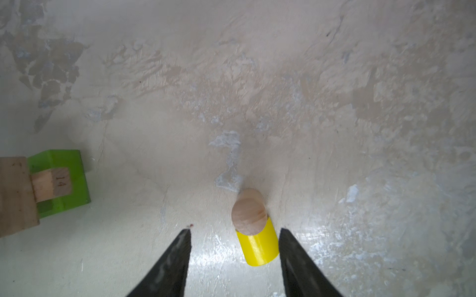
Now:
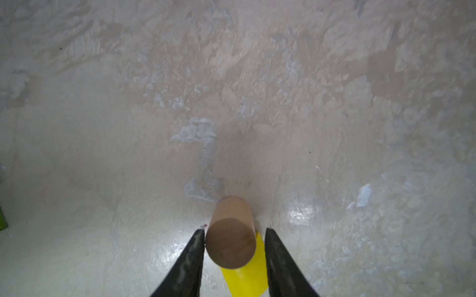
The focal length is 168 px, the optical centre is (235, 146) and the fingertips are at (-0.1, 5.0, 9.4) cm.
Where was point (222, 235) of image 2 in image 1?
[243, 210]
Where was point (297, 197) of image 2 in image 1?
[299, 192]
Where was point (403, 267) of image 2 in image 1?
[387, 254]
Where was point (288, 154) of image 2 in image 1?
[293, 159]
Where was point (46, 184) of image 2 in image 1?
[120, 172]
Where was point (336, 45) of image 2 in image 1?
[328, 83]
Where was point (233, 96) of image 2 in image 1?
[254, 116]
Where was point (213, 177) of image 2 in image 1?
[237, 173]
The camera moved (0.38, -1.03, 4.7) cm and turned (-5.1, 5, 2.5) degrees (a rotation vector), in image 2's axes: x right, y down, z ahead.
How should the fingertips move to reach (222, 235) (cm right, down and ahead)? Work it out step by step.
Match in image 1: (243, 210)
Lens distortion: small
With the camera's turn undone = (243, 210) rotated by (5.1, -5, -2.5) degrees = (231, 193)
Shift in y = 193 − 235 = -42 px
Pixels from centre = 193 − 146 = 47 px
Depth = (focal length × move down − pixels from centre × move ahead) / shift = (168 × (-1.03) − 47 × 4.7) / (-42) = (-173.04 − 220.9) / (-42) = -393.94 / (-42) = 9.4 cm
Right of the camera ≈ -0.7 cm
Down from the camera ≈ 4.7 cm
From the fingertips = (right, down, depth) − fingertips = (-0.7, 4.7, 9.4) − (-0.1, 5.0, 9.4) = (-0.6, -0.3, 0.0) cm
Between the fingers? yes
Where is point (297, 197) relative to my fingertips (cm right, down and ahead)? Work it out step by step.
Match in image 1: (299, 192)
Lens distortion: small
With the camera's turn undone = (299, 192) rotated by (5.1, -5, -2.5) degrees = (283, 173)
Shift in y = 173 − 197 = -24 px
Pixels from centre = 173 − 146 = 27 px
Depth = (focal length × move down − pixels from centre × move ahead) / shift = (168 × (-1.03) − 27 × 4.7) / (-24) = (-173.04 − 126.9) / (-24) = -299.94 / (-24) = 12.5 cm
Right of the camera ≈ 4.6 cm
Down from the camera ≈ 3.6 cm
From the fingertips = (right, down, depth) − fingertips = (4.6, 3.6, 12.5) − (-0.1, 5.0, 9.4) = (4.7, -1.4, 3.1) cm
Between the fingers? no
